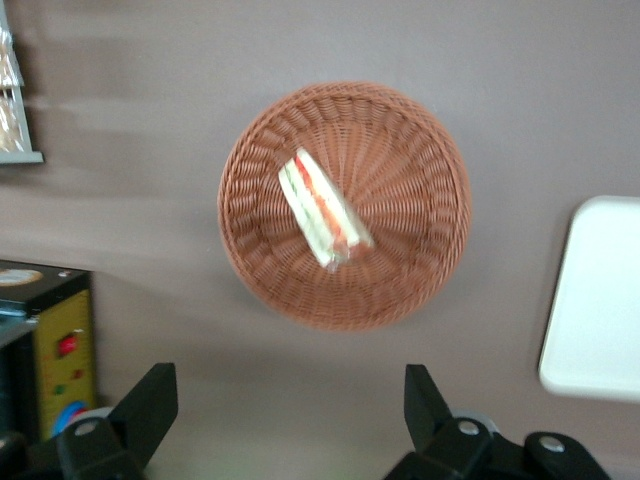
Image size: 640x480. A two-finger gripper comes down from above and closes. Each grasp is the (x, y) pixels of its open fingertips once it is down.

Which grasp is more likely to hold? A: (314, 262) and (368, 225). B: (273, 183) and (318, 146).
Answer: A

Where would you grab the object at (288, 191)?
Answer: [[306, 258], [360, 207]]

